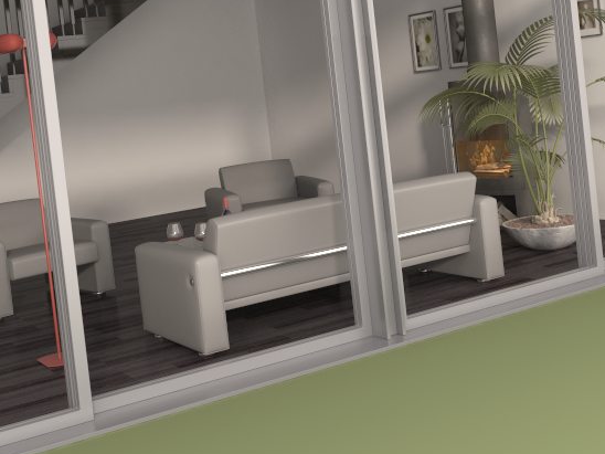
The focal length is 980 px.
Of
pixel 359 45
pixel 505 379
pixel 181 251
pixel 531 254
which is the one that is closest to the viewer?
pixel 505 379

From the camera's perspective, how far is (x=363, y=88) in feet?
16.3

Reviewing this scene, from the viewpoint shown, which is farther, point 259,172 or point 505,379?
point 259,172

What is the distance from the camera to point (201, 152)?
1193cm

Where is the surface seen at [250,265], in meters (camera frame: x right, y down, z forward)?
(-0.28, 0.20, 5.30)

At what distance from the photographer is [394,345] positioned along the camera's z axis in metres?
4.98

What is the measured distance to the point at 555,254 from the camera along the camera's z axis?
6813mm

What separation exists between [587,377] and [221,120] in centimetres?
834

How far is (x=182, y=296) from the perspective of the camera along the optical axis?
17.1 feet

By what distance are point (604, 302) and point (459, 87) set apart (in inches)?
86.5

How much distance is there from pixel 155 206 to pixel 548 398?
815 cm

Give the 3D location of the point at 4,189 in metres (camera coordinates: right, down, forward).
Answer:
(-3.25, -0.41, 10.72)

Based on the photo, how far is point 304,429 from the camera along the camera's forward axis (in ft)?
13.1

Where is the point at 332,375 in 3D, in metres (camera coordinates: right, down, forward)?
(0.14, 0.68, 4.66)

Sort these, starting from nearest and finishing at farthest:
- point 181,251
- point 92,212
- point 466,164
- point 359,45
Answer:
point 359,45, point 181,251, point 466,164, point 92,212

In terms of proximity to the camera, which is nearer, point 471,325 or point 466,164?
point 471,325

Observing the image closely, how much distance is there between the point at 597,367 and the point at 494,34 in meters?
4.21

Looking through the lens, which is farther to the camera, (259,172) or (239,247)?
(259,172)

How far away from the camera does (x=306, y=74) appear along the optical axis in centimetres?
1141

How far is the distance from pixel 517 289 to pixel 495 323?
0.43 metres

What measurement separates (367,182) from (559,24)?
1.77 metres

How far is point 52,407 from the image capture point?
4.66 metres

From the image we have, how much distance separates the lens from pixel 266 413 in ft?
13.9
